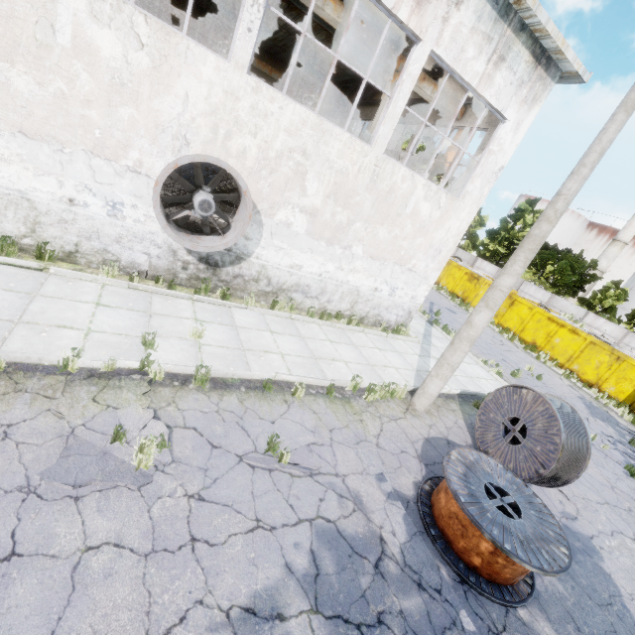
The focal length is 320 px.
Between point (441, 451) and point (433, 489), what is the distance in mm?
1374

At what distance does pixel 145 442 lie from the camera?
4.22m

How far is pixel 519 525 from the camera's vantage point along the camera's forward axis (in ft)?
15.8

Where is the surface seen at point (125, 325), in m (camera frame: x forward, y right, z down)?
(6.46, -3.91, 0.17)

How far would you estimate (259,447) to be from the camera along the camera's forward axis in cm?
518

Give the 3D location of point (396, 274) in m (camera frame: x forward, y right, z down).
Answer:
(11.66, 2.90, -1.58)

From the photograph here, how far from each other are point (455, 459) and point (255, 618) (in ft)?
12.8

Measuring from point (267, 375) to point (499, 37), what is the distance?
1085 cm

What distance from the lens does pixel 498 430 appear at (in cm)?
750

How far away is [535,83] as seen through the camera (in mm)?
9750

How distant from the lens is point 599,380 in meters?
18.5

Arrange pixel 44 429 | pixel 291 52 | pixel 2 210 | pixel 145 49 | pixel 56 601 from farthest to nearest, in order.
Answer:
pixel 291 52, pixel 2 210, pixel 145 49, pixel 44 429, pixel 56 601

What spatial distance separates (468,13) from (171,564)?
12.5m

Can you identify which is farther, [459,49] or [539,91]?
[539,91]

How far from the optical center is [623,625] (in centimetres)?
511

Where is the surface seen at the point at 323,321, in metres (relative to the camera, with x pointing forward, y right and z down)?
(10.59, 0.22, 0.15)

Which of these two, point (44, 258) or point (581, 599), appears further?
point (44, 258)

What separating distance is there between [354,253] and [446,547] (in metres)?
7.99

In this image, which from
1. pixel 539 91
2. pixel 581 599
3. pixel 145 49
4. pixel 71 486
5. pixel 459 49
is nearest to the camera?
pixel 71 486

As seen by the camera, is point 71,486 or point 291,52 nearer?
point 71,486

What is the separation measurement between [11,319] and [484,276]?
100ft

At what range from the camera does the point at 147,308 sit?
24.0 ft

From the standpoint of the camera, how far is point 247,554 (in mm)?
3777
